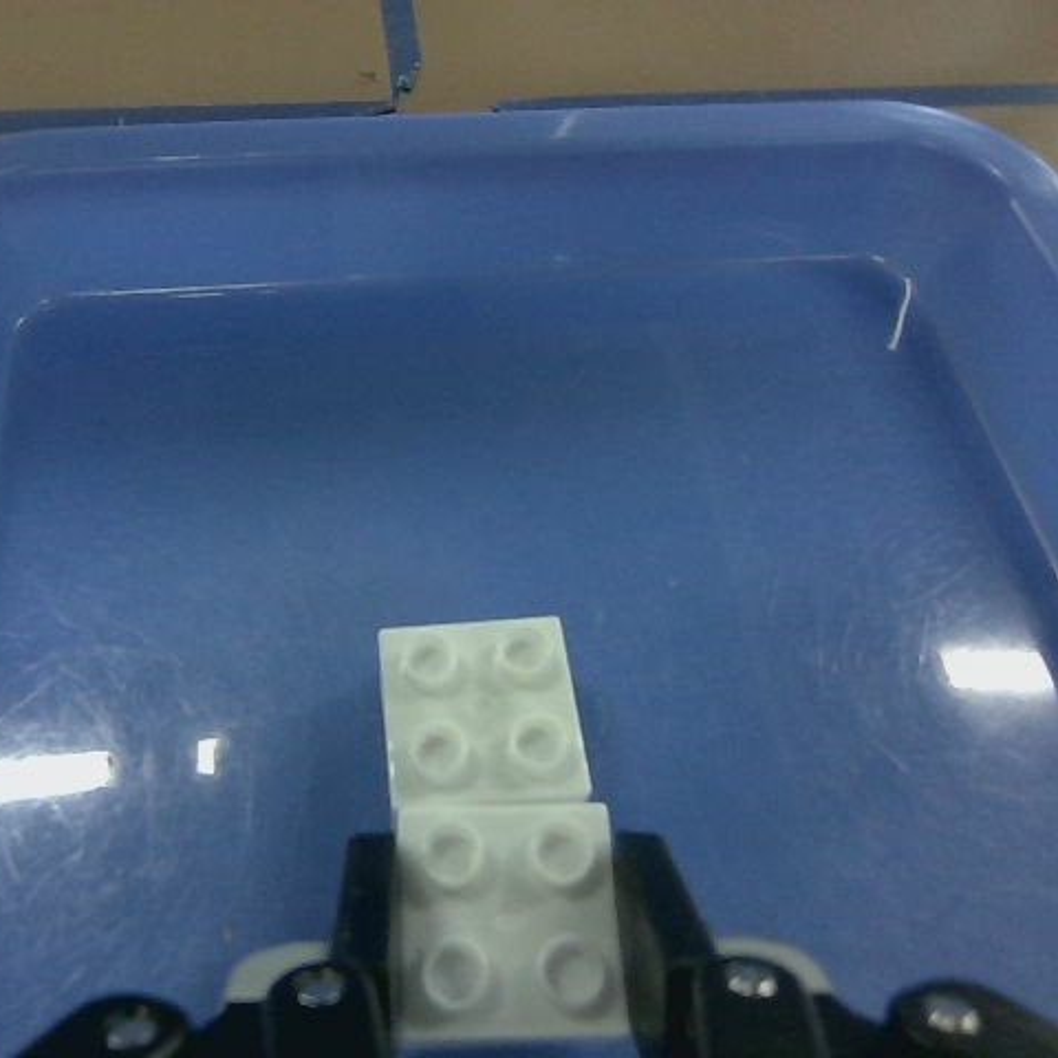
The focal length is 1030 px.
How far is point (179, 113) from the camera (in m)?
0.286
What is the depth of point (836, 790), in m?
0.185
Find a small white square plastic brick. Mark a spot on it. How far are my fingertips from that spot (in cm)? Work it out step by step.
Where the fingertips would meet: pixel (505, 898), depth ≈ 16.0 cm
Small white square plastic brick: pixel (477, 695), depth ≈ 16.9 cm
Ahead = object depth − fingertip depth = 16.9 − 16.0 = 0.9 cm
Right of the fingertips ≈ -0.4 cm
Down from the fingertips ≈ -3.0 cm
Straight-line distance = √(ahead² + right² + down²) = √(0.9² + (-0.4)² + (-3.0)²) = 3.2 cm
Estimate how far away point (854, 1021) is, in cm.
11.4
